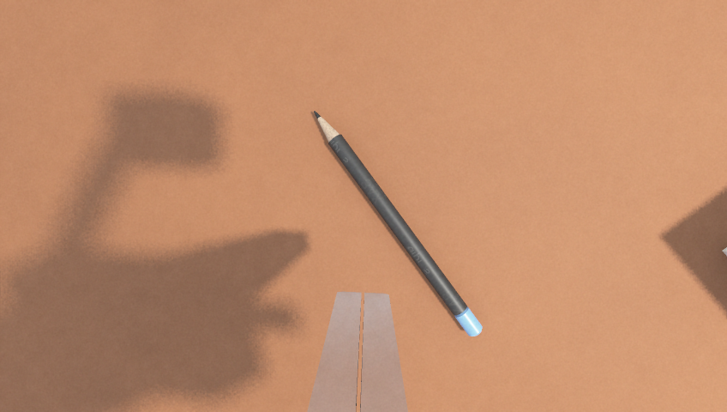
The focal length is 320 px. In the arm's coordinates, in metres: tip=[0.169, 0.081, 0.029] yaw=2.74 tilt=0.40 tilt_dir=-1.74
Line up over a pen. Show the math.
Pen: at (400, 229)
Going straight down, the gripper lands at: (377, 254)
Gap right in the image ≈ 0.010 m
Gap up in the image ≈ 0.013 m
Image right, in the arm's axes = (cos(yaw), sin(yaw)) = (cos(2.74), sin(2.74)) = (-0.920, 0.391)
Image up, in the arm's axes = (-sin(yaw), cos(yaw)) = (-0.391, -0.920)
Move = gap right × image right + gap up × image up = 0.010 × (-0.920, 0.391) + 0.013 × (-0.391, -0.920) = (-0.014, -0.008) m
Target = tip + move = (0.169, 0.081) + (-0.014, -0.008) = (0.155, 0.073) m
Distance to move = √((-0.014)² + (-0.008)²) = 0.016 m
Lined up before the move (within 0.02 m)? 0.016 < 0.02, so yes
